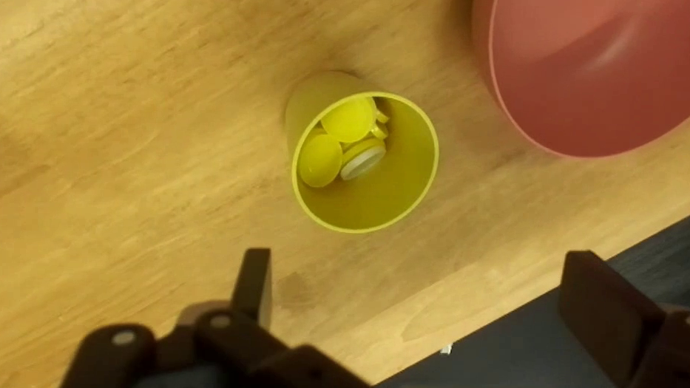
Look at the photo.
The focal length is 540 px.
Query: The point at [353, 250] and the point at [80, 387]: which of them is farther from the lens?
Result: the point at [353, 250]
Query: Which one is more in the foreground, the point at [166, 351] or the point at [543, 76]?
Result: the point at [166, 351]
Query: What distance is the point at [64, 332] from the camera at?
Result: 14.5 inches
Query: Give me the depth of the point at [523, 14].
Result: 13.6 inches
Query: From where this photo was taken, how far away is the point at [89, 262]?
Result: 13.8 inches
